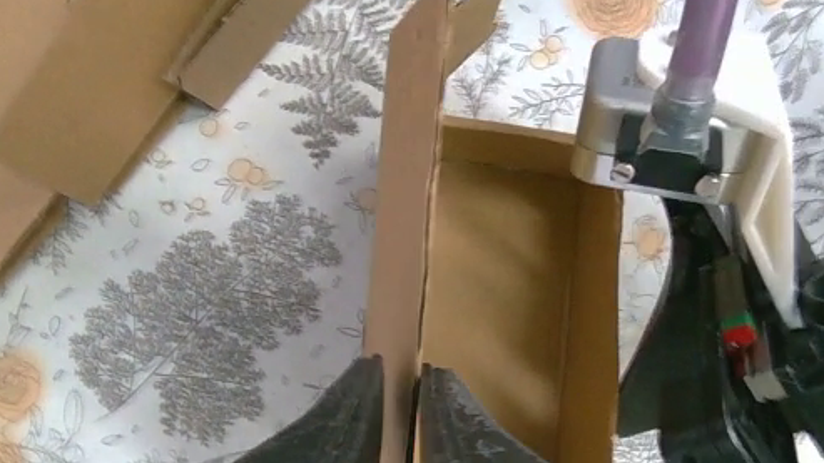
- If the image were mistakenly rotated a full 360 degrees, which side of centre would the floral cloth at column 164, row 336 land on, right or left?
(A) right
(B) left
- B
- From the viewpoint of someone looking out from the camera, is the floral cloth at column 164, row 336 on their left or right?
(A) left
(B) right
- A
